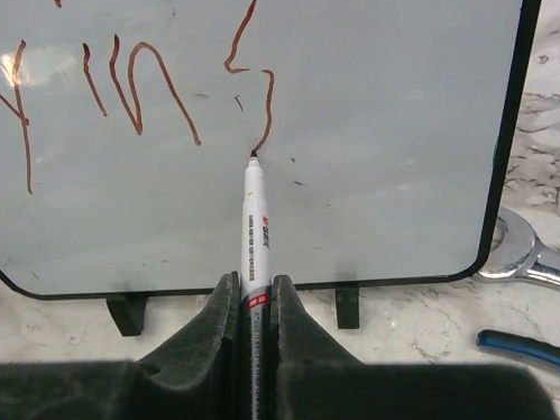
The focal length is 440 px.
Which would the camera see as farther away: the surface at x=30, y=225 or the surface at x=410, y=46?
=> Between the surface at x=30, y=225 and the surface at x=410, y=46, the one lying at greater depth is the surface at x=30, y=225.
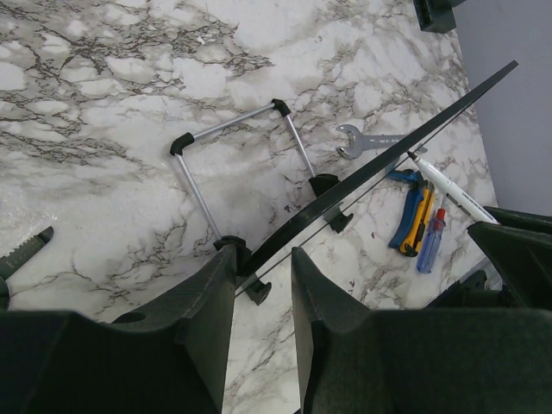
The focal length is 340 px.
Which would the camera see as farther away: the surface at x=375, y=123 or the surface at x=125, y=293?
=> Between the surface at x=375, y=123 and the surface at x=125, y=293, the one lying at greater depth is the surface at x=375, y=123.
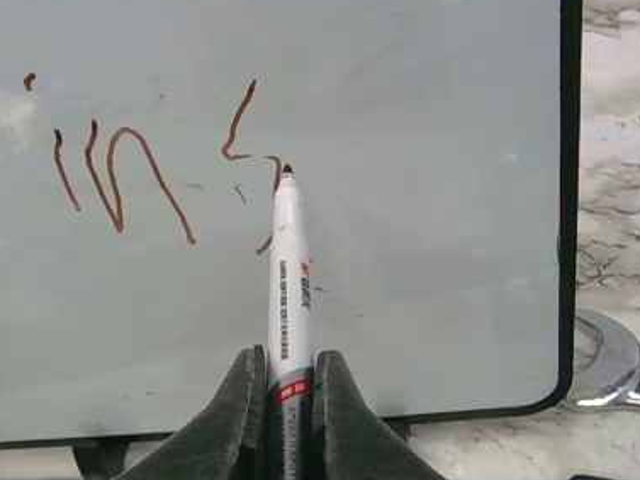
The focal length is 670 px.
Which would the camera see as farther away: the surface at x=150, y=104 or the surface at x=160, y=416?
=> Between the surface at x=150, y=104 and the surface at x=160, y=416, the one lying at greater depth is the surface at x=160, y=416.
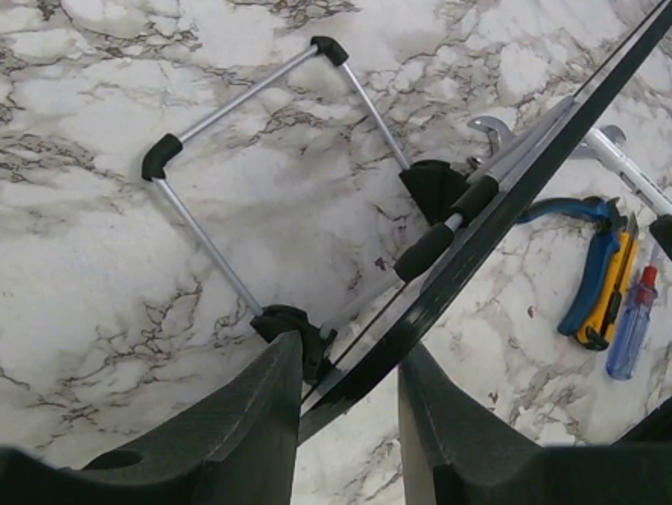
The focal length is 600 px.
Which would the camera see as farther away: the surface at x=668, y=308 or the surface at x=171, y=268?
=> Between the surface at x=668, y=308 and the surface at x=171, y=268, the one lying at greater depth is the surface at x=668, y=308.
